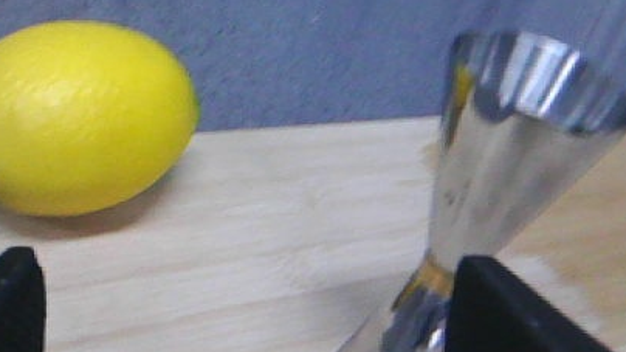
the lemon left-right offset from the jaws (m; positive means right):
-0.055
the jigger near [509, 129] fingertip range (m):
0.089
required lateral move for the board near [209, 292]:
left
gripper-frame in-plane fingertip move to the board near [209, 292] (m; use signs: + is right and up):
-0.013, -0.086
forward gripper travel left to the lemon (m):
0.129
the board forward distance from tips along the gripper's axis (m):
0.124
